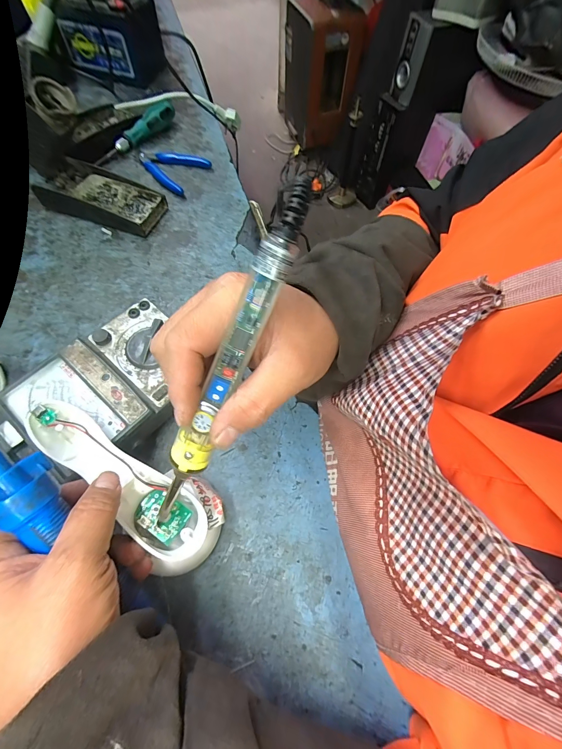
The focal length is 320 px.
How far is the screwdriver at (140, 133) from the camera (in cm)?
51.0
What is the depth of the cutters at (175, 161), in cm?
49.6
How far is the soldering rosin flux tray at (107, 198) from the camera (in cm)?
44.2
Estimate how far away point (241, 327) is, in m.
0.167
